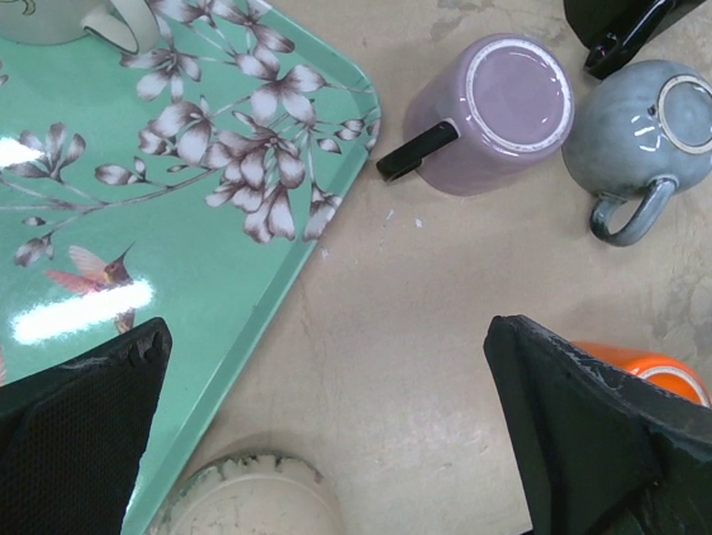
Operator: To get the mug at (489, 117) over to the handle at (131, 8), would it have to go right or left in the image?
Robot: Left
Operator: Is the mug more than 2 inches in width?
Robot: Yes
Operator: For moving the handle to the mug, state the direction in the image: up or down.
Robot: Down
